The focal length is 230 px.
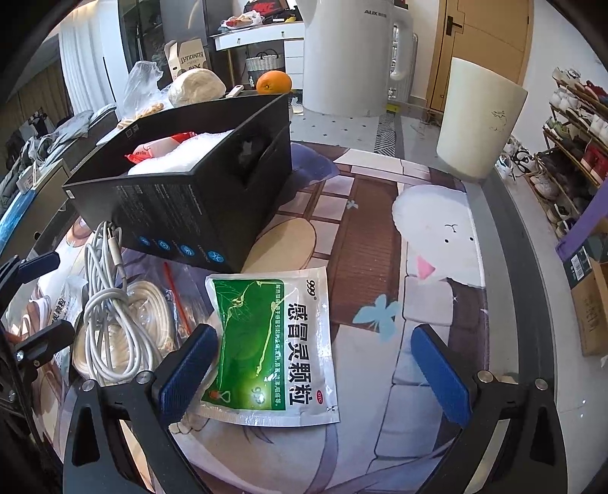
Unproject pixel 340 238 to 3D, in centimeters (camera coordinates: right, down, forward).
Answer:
(1.7, -1.7, 15.4)

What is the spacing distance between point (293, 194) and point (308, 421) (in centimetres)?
15.7

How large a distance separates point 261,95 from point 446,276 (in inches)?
7.44

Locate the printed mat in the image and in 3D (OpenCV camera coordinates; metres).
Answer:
(380, 266), at (0.040, 0.002, 0.141)

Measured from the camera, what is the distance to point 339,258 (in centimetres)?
14.5

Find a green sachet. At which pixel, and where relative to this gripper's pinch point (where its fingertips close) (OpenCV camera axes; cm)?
[266, 342], offset (-2.5, 0.3, -1.9)

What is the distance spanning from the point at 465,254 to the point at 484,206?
8.4cm

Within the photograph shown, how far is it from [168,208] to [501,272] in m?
0.22

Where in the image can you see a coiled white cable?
(110,304)

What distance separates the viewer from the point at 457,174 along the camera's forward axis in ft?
0.67

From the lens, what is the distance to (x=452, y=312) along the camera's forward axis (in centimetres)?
12.2

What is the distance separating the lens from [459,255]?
0.479 feet

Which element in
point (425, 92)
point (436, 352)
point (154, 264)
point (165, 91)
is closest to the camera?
point (436, 352)

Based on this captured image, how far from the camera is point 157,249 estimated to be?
0.439ft

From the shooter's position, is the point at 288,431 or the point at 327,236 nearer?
the point at 288,431

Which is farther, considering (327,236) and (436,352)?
(327,236)

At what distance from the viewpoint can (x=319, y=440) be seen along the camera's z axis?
0.280 feet

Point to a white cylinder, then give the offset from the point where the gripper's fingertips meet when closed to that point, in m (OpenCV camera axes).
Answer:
[479,122], offset (0.152, -0.168, 0.017)

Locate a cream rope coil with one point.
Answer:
[152, 315]

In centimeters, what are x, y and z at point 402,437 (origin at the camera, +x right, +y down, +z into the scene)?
(4.2, 8.4, 8.4)

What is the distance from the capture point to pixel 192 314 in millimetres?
121

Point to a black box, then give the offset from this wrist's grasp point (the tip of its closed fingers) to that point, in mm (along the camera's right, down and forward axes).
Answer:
[182,205], offset (-61, -63, -38)

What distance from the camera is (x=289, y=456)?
0.263 feet
